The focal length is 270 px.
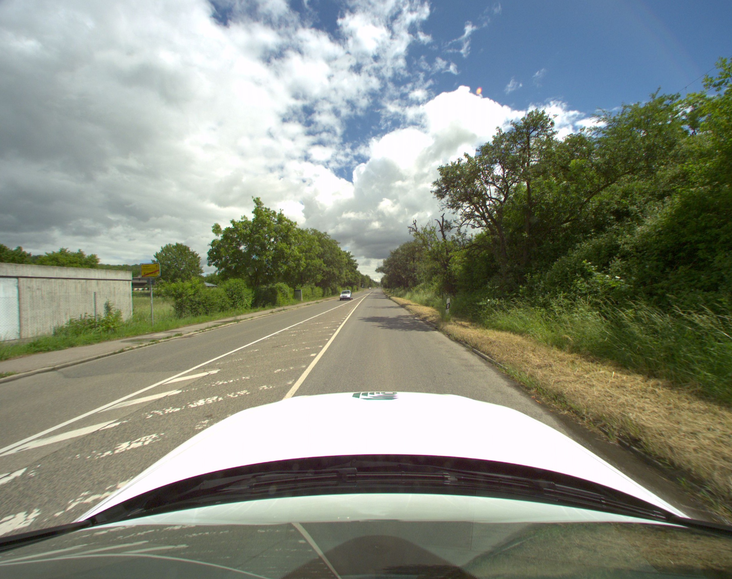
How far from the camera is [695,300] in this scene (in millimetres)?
5068

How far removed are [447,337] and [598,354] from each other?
3741mm

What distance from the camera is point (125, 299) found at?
16.2 m

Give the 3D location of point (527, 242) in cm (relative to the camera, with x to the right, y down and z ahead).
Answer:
(700, -197, 1222)

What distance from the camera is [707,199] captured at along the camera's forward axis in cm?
550

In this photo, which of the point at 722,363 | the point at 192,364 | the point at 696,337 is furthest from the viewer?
the point at 192,364

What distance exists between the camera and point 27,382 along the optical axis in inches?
217

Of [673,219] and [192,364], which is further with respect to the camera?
[673,219]

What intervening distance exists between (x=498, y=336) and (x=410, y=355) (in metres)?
3.13

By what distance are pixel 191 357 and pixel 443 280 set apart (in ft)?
60.5

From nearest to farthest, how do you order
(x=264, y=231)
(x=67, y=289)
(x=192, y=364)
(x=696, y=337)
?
(x=696, y=337)
(x=192, y=364)
(x=67, y=289)
(x=264, y=231)

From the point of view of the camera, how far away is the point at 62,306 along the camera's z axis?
13013 mm

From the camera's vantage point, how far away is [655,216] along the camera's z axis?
7.15 metres

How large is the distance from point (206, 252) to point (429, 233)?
2005 centimetres

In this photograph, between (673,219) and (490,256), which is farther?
(490,256)

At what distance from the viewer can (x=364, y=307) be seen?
22.5 m

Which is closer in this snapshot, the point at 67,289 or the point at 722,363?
the point at 722,363

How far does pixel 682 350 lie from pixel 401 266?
40.8 meters

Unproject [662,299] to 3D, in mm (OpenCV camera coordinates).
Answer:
(6431, 254, 6047)

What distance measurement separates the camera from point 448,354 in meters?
6.37

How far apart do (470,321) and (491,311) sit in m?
1.60

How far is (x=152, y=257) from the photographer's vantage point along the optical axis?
219 feet

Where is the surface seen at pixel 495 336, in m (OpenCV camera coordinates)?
(3.60, 1.38, 7.96)
